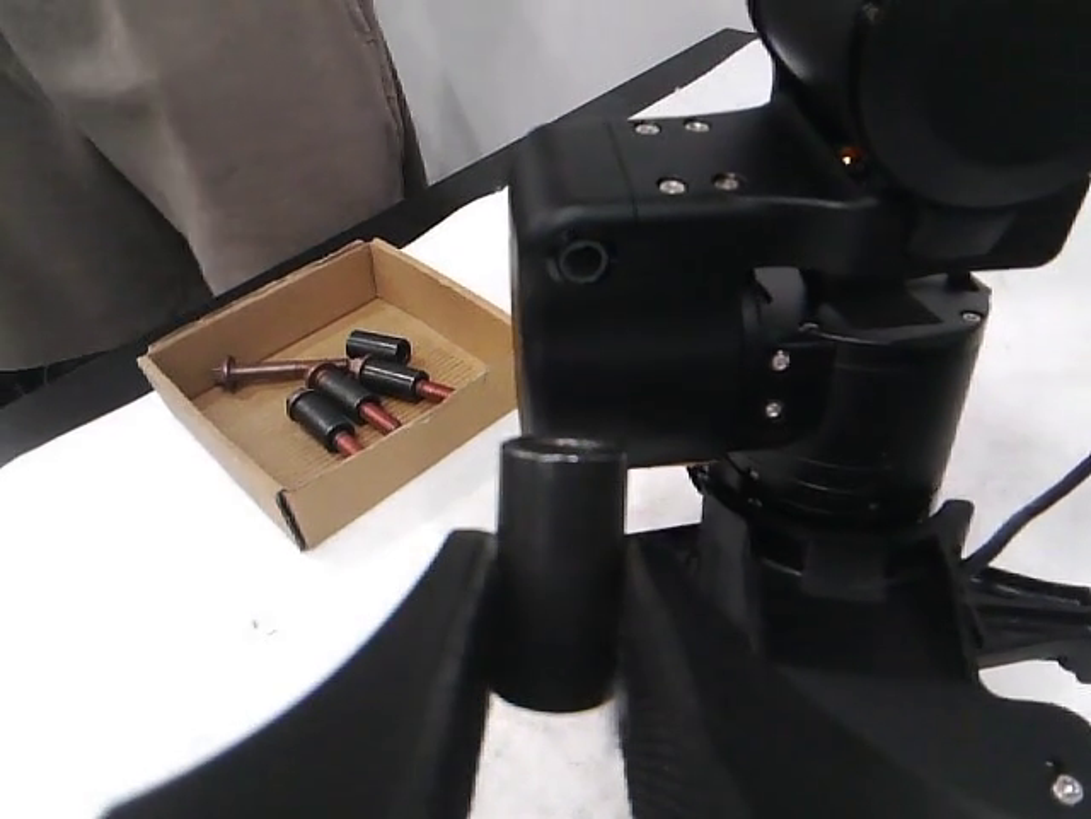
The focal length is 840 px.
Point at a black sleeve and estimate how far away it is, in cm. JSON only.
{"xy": [554, 572], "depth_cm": 10.8}
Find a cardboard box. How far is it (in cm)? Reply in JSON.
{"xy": [326, 497], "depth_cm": 37.5}
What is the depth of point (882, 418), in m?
0.170
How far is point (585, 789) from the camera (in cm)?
29.1
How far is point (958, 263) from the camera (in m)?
0.164
